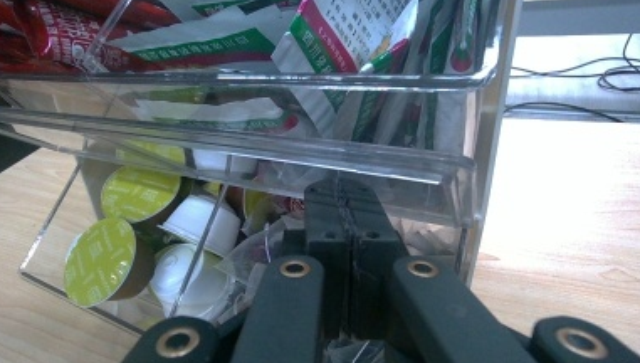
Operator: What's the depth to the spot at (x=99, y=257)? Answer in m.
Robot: 0.206
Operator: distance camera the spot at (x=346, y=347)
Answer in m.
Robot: 0.175
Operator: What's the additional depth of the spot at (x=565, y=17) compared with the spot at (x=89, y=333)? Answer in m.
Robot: 1.311
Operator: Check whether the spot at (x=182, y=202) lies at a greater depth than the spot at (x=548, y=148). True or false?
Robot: False.
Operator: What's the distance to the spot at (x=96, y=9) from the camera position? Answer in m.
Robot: 0.132
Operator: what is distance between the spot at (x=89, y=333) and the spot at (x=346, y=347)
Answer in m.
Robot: 0.221
